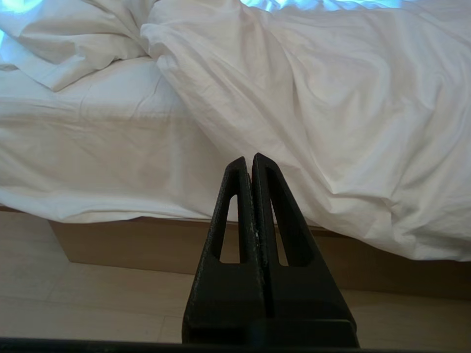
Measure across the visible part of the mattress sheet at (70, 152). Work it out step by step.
Real span ~ 27.8 cm
Edges: (70, 221), (71, 85)
Span in the image = sqrt((71 - 70)**2 + (221 - 85)**2) = 136 px
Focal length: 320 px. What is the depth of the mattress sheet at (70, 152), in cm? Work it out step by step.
Depth = focal length * real span / span in the image = 320 * 27.8 / 136 = 65.4 cm
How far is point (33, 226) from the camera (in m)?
1.048
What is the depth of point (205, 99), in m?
0.425
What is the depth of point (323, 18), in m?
0.600
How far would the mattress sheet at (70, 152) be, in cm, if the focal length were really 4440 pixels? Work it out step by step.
Depth = focal length * real span / span in the image = 4440 * 27.8 / 136 = 907.6 cm
